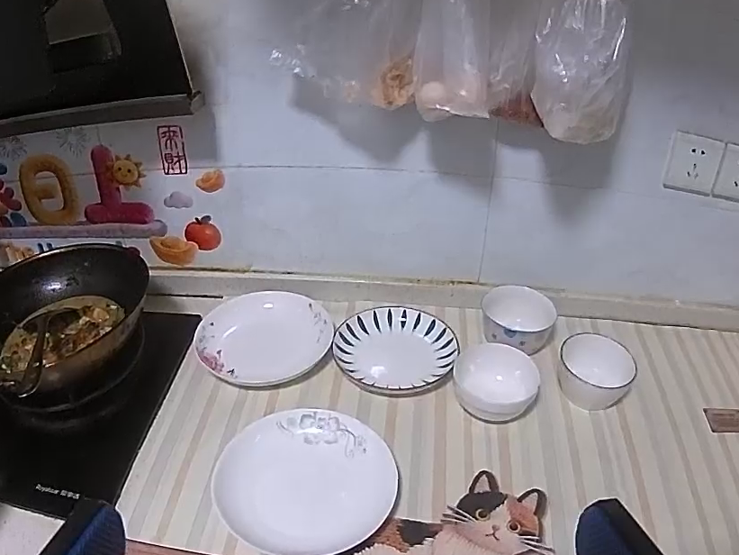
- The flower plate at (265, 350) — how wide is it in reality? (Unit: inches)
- My estimate is 8.7 in.
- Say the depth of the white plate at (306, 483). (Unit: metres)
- Roughly 0.670 m.
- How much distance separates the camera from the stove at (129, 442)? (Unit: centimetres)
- Somewhere near 71.0 cm.
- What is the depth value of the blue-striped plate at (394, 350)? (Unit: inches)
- 33.7 in from the camera.
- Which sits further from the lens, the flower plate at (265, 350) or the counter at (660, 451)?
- The more distant is the flower plate.
